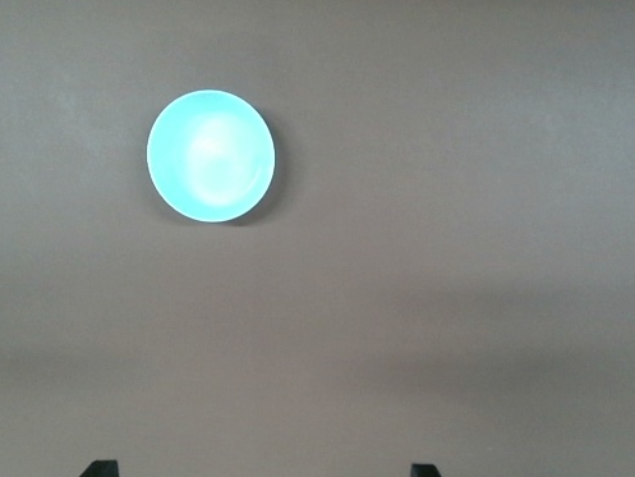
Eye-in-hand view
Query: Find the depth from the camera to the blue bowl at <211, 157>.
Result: 49.9cm
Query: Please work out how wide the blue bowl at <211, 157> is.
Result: 12.2cm
